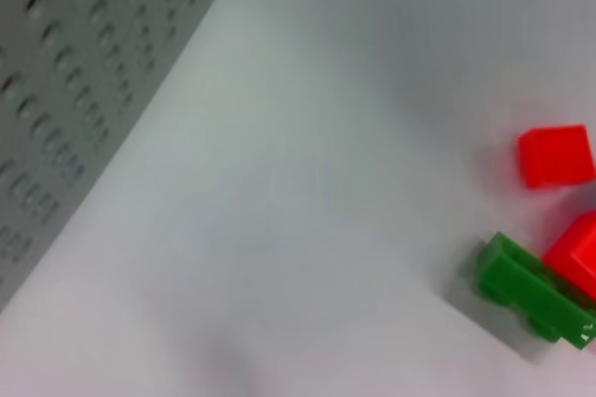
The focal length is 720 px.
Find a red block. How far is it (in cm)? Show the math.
Location: (555, 154)
Edges: (554, 128), (559, 186)
Size in pixels = sqrt((559 - 554)^2 + (186 - 128)^2) = 58 px
True size ≈ 1.6 cm
Distance from the camera = focal length * true size / size in pixels = 720 * 1.6 / 58 = 19.9 cm
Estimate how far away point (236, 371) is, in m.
0.192
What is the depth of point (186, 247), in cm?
20.1
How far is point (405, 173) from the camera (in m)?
0.208
